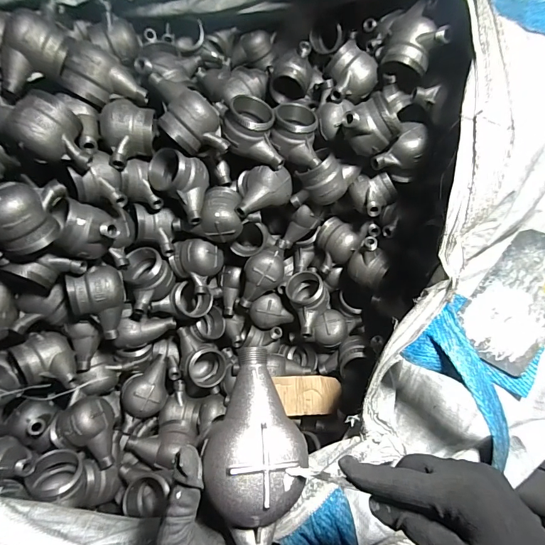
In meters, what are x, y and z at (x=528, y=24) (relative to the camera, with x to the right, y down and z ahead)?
(0.385, -0.371, 0.542)

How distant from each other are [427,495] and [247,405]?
0.449 feet

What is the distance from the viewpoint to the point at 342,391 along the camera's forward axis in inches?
30.00

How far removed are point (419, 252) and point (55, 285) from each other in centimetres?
63.8

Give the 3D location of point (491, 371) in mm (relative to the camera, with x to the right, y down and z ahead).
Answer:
(314, 142, 505)

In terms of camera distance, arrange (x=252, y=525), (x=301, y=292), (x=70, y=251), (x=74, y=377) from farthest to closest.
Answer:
(x=301, y=292) → (x=74, y=377) → (x=70, y=251) → (x=252, y=525)

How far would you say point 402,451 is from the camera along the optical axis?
1.552 feet

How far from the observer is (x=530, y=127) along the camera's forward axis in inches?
18.93

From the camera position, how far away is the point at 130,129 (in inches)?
24.52

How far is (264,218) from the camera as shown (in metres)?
0.825

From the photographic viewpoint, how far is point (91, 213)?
0.589 meters

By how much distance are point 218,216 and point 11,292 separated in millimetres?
361

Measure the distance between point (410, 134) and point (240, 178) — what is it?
0.320 metres

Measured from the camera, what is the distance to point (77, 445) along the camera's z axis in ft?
2.130

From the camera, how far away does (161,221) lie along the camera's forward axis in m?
0.704

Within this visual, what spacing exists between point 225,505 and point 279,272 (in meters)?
0.535

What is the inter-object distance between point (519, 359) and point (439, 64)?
465 millimetres

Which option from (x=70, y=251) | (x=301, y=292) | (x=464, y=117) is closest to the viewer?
(x=464, y=117)

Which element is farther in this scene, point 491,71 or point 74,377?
point 74,377

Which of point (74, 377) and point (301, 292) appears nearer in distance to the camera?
point (74, 377)

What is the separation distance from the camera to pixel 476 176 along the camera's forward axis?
18.71 inches

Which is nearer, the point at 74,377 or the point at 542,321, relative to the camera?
the point at 542,321

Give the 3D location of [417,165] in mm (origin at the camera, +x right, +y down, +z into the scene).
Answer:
(259, -190, 647)
